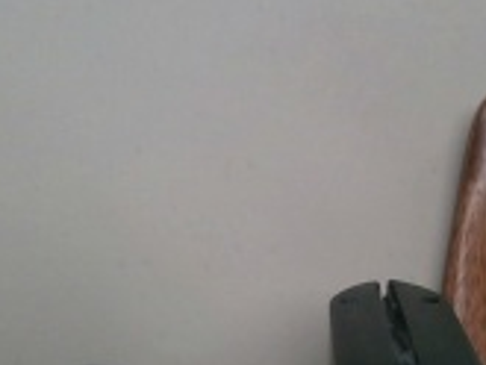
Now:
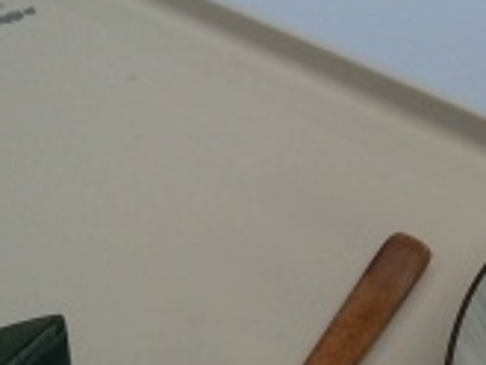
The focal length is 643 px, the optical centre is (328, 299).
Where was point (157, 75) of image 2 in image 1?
out of view
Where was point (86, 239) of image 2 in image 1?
[280, 168]
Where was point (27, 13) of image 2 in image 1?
out of view
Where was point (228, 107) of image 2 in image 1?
out of view
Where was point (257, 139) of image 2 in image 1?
out of view
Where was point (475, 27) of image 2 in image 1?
out of view
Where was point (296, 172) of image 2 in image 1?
out of view
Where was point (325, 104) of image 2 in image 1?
out of view
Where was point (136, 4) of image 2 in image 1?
out of view
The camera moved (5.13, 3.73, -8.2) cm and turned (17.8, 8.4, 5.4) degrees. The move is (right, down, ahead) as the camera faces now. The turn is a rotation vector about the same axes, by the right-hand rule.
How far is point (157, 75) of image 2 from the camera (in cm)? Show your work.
Same point in image 1: out of view, so can't triangulate
Depth by eye ≈ 26.6 cm
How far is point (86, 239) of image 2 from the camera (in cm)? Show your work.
Same point in image 1: (280, 168)
Lens distortion: small
Corrected for the turn = (280, 168) rotated by (-17.8, -8.4, -5.4) degrees = (181, 379)
Shift in y = 379 - 239 = 140 px
Pixels from centre = 379 - 299 = 80 px
Depth = (focal length · move down - pixels from centre · move ahead) / shift = (643 · 3.73 - 80 · (-8.2)) / 140 = (2398.39 - (-656)) / 140 = 3054.39 / 140 = 21.8 cm
